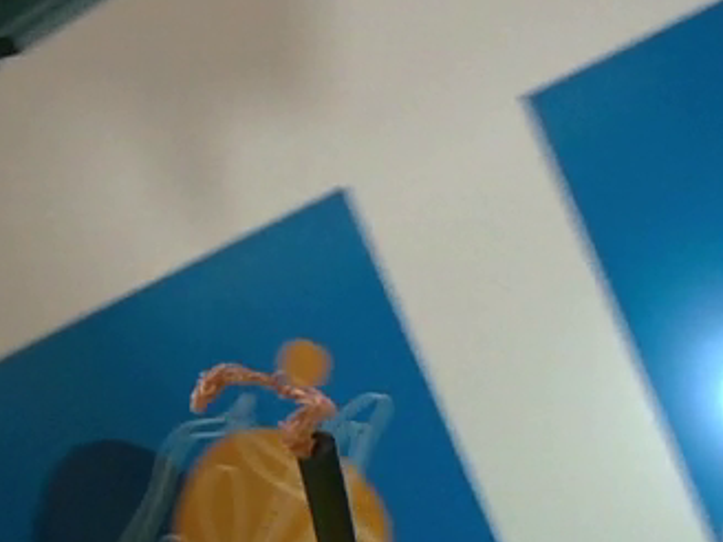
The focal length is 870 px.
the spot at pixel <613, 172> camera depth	53.2 centimetres
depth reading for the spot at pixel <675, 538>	53.2 centimetres
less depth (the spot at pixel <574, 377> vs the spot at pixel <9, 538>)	the spot at pixel <574, 377>
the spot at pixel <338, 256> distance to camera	57.7 centimetres
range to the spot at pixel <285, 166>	58.3 centimetres
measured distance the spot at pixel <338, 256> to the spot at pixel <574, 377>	17.1 centimetres
